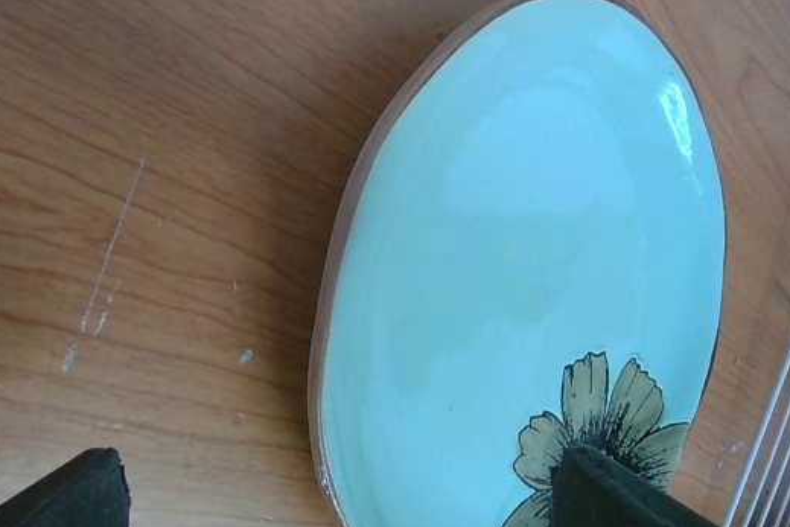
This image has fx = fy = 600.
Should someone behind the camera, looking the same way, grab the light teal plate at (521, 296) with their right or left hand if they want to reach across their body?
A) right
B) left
B)
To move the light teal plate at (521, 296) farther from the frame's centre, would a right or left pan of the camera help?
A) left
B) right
A)
